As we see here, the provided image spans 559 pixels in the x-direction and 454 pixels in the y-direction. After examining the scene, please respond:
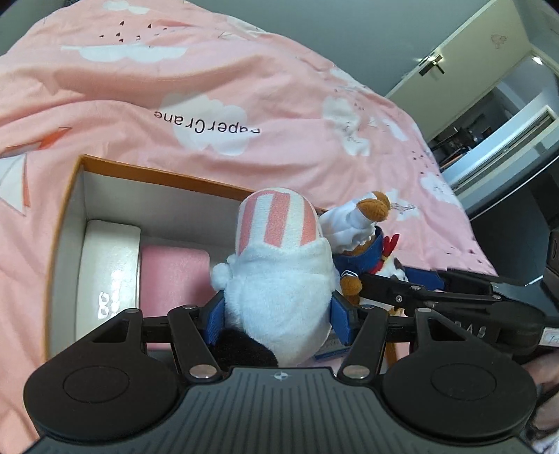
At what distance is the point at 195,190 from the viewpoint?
7.76 inches

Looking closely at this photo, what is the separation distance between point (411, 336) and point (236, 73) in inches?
17.07

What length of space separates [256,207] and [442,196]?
2.783 ft

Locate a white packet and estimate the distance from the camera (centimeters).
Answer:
[108, 265], 19.2 centimeters

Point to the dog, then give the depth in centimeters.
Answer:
(363,237), 16.9 centimeters

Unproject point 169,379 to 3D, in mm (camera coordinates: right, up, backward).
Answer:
(-28, -37, -54)

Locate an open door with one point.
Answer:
(488,70)

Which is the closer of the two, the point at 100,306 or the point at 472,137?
the point at 100,306

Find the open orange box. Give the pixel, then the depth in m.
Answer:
(146, 171), 0.167 m

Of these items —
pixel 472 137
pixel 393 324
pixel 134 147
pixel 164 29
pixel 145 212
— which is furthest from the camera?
pixel 472 137

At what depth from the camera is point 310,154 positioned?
16.47 inches

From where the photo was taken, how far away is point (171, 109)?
341 millimetres

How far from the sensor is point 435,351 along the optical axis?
0.198 ft

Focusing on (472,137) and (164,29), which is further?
(472,137)

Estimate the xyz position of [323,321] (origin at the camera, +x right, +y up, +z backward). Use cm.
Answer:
(2.3, -4.5, -12.7)

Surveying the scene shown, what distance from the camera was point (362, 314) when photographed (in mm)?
102

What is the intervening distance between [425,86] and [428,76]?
0.10m

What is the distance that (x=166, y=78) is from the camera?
29.6 cm

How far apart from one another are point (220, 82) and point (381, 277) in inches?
14.77

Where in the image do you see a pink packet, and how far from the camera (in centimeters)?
[171,276], 23.7 centimeters

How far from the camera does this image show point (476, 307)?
0.13 m

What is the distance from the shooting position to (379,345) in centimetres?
7.2
